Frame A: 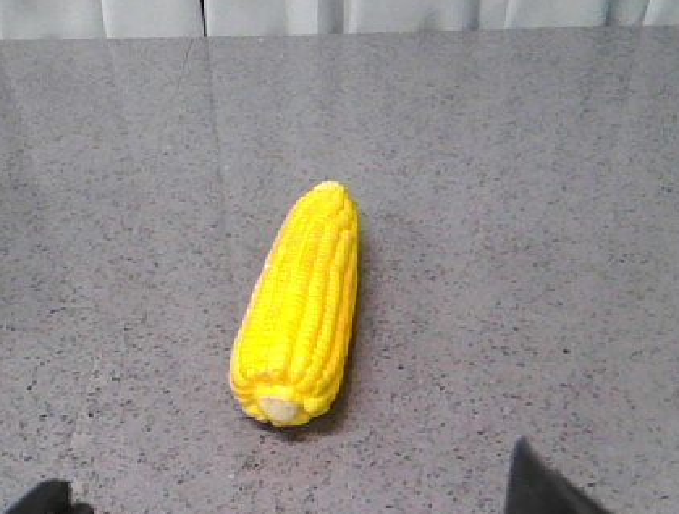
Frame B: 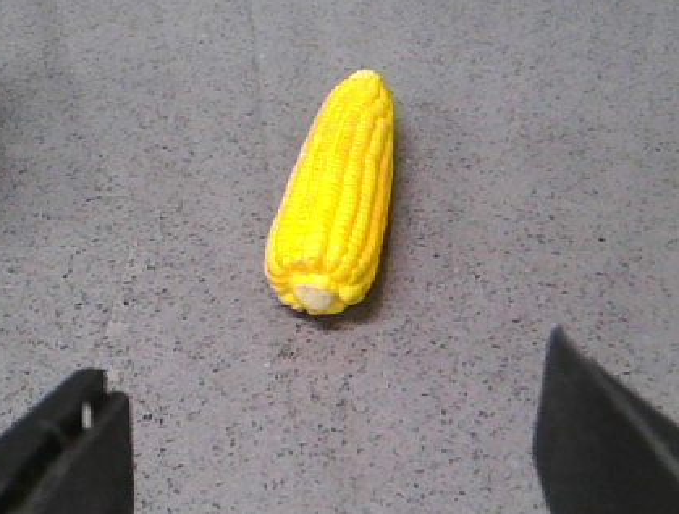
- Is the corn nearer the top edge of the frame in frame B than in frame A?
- yes
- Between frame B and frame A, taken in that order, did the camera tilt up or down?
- up
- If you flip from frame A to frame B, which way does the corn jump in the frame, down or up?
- up
